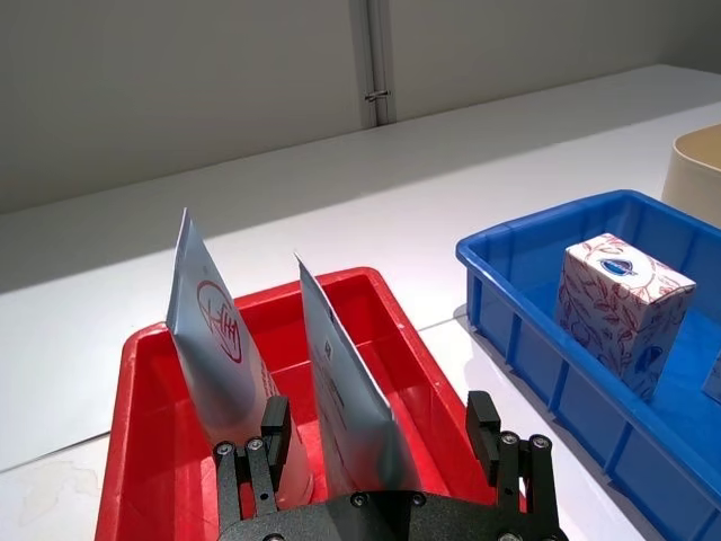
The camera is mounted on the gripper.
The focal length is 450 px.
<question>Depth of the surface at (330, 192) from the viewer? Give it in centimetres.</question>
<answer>58.3</answer>
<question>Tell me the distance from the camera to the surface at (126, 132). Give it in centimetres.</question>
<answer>64.5</answer>
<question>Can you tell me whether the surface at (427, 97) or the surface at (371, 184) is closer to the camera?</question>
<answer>surface at (371, 184)</answer>
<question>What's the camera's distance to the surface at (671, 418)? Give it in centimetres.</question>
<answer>29.1</answer>
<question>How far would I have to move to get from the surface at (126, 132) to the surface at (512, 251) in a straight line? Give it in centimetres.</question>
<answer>57.6</answer>
